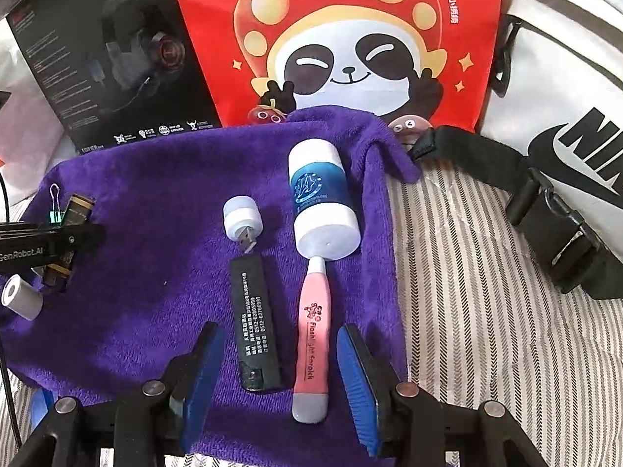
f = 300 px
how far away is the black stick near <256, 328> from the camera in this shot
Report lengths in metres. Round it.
Maybe 0.15 metres.
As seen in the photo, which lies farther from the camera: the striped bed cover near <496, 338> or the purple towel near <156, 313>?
The more distant is the purple towel.
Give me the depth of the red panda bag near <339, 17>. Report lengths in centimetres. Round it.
It's 15 centimetres away.
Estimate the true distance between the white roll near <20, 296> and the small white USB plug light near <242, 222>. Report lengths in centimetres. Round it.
Approximately 19 centimetres.
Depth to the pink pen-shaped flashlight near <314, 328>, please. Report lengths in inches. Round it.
Close to 6 inches.
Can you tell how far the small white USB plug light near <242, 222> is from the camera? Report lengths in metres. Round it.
That's 0.18 metres.
